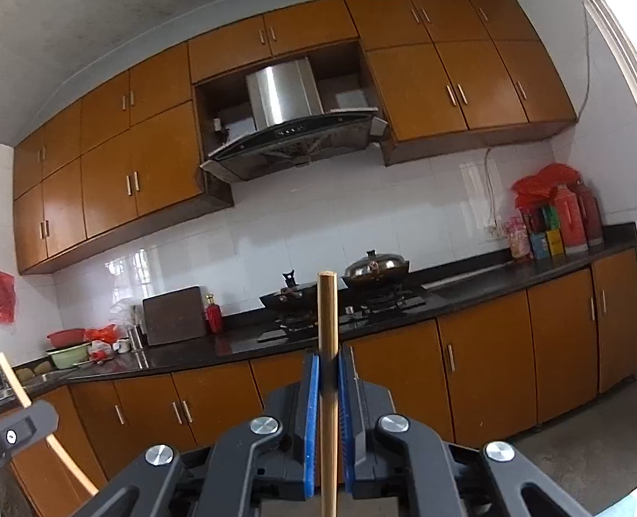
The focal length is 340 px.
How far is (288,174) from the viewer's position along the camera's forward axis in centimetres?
191.9

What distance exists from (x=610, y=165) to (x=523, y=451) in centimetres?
149.5

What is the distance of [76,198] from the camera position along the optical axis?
1654 millimetres

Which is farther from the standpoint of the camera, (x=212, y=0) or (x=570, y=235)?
(x=212, y=0)

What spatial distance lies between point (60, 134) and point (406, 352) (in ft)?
8.00

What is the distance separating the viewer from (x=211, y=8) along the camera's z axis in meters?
1.60

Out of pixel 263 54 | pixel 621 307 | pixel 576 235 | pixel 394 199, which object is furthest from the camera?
pixel 394 199

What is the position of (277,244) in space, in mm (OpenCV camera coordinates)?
(-228, -81, 1912)

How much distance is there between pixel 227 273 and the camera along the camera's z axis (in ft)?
6.36

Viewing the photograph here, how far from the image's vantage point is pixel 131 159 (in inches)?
63.38

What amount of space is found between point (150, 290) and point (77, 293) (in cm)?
73.1

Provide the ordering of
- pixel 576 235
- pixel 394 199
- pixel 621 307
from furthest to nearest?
pixel 394 199 > pixel 576 235 > pixel 621 307

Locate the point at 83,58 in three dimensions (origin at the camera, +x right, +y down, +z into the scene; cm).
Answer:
(-158.5, -136.4, 157.8)

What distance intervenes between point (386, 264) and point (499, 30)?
1.55 metres

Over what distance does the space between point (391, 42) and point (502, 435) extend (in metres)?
2.00

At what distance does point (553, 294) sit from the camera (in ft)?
3.94

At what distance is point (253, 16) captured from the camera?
156.0 cm

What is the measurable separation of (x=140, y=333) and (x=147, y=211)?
0.83m

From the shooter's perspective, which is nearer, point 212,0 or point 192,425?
point 192,425

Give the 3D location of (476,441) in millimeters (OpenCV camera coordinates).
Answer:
(701, 808, 1236)

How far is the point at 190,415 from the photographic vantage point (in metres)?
1.34

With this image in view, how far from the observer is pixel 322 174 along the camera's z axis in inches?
74.79
